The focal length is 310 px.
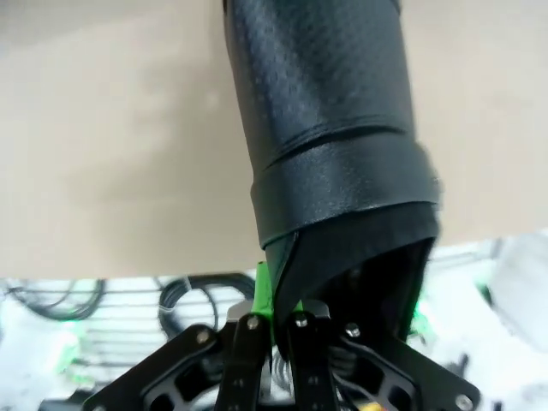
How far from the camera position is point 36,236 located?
0.250 m

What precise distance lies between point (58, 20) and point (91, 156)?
130mm

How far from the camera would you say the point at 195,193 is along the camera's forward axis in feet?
0.859

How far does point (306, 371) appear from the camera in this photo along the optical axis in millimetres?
82

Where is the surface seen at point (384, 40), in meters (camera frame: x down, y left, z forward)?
(-0.065, -0.042, 0.100)

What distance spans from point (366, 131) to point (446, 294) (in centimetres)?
53.3

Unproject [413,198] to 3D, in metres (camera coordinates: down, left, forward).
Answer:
(-0.005, -0.044, 0.092)

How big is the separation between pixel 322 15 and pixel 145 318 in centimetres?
51.0

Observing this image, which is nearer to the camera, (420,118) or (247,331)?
(247,331)

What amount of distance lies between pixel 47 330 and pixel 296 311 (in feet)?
1.796

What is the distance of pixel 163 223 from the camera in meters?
0.268

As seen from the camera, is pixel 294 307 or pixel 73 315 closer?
pixel 294 307

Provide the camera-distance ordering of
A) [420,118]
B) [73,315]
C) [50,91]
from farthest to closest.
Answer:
[73,315] > [420,118] > [50,91]

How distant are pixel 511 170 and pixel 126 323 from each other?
0.627 m

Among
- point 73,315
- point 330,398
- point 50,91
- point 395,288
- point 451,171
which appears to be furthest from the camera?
point 73,315

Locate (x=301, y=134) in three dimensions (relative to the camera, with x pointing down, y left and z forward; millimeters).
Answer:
(-25, -9, 98)

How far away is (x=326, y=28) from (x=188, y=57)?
0.161 m

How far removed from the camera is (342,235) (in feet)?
0.305

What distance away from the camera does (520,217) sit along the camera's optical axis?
1.107 feet

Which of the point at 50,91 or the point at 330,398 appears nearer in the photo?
the point at 330,398

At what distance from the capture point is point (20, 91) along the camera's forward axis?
0.196 metres

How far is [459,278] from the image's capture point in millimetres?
523

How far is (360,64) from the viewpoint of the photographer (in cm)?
9.6
